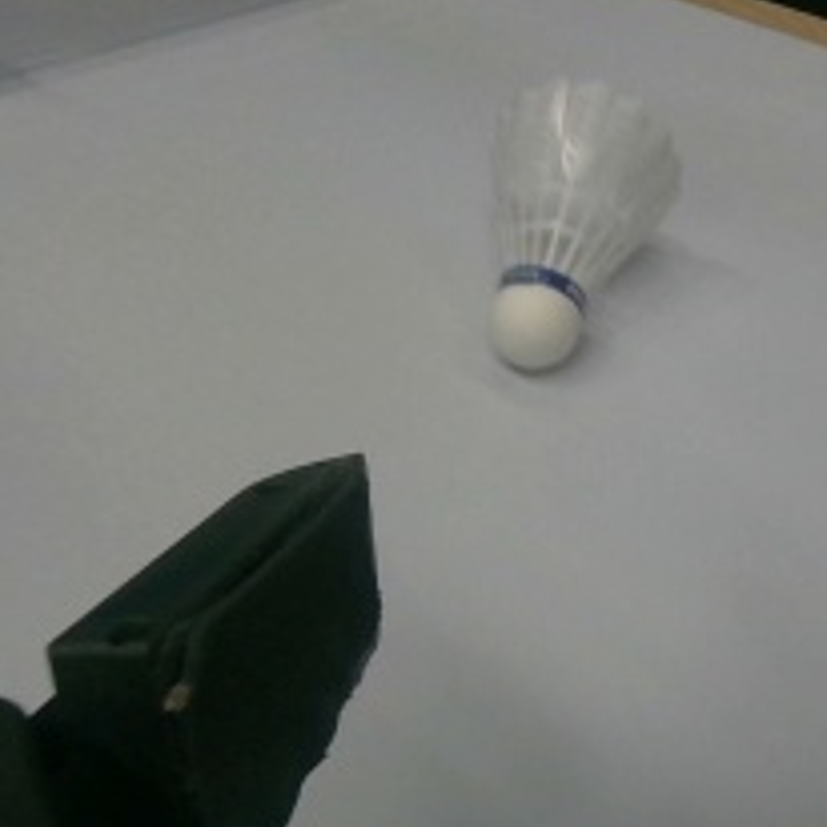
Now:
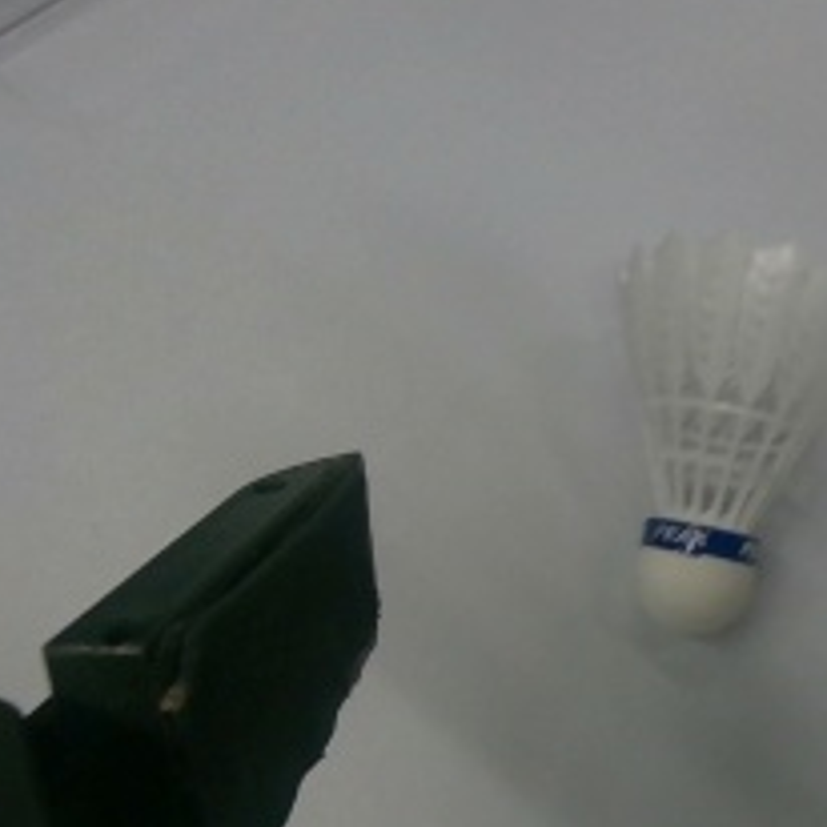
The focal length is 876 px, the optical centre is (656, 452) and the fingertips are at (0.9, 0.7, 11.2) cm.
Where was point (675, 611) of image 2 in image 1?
[520, 337]
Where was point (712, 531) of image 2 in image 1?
[546, 271]
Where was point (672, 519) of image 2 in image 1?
[519, 265]
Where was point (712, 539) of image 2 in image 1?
[547, 275]
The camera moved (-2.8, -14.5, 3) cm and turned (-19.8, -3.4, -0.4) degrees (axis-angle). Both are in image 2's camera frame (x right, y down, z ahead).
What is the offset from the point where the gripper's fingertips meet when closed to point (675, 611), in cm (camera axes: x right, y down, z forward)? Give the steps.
Match in image 1: (520, 337)
Lens distortion: small
Without the rotation = (520, 337) rotated by (19.8, 3.4, 0.4) degrees = (563, 2)
Parallax in y = 2 − 611 = -609 px
Pixels from centre = 2 − 452 = -450 px
Depth = (focal length × move down − pixels from centre × move ahead) ÷ parallax = (876 × (-14.5) − (-450) × 3) ÷ (-609) = (-12702 − (-1350)) ÷ (-609) = -11352 ÷ (-609) = 18.6 cm
Right of the camera = (x − centre x) × depth ÷ focal length = (675 − 656) × 18.6 ÷ 876 = 0.4 cm
Down from the camera = (y − centre y) × depth ÷ focal length = (611 − 452) × 18.6 ÷ 876 = 3.4 cm
From the fingertips = (right, down, depth) − fingertips = (0.4, 3.4, 18.6) − (0.9, 0.7, 11.2) = (-0.5, 2.7, 7.4) cm
Between the fingers? no
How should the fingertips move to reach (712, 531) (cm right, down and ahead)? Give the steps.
Match in image 1: (546, 271)
Lens distortion: small
Without the rotation = (546, 271) rotated by (19.8, 3.4, 0.4) degrees = (589, -83)
Parallax in y = -83 − 531 = -614 px
Pixels from centre = -83 − 452 = -535 px
Depth = (focal length × move down − pixels from centre × move ahead) ÷ parallax = (876 × (-14.5) − (-535) × 3) ÷ (-614) = (-12702 − (-1605)) ÷ (-614) = -11097 ÷ (-614) = 18.1 cm
Right of the camera = (x − centre x) × depth ÷ focal length = (712 − 656) × 18.1 ÷ 876 = 1.2 cm
Down from the camera = (y − centre y) × depth ÷ focal length = (531 − 452) × 18.1 ÷ 876 = 1.6 cm
From the fingertips = (right, down, depth) − fingertips = (1.2, 1.6, 18.1) − (0.9, 0.7, 11.2) = (0.3, 0.9, 6.9) cm
Between the fingers? no
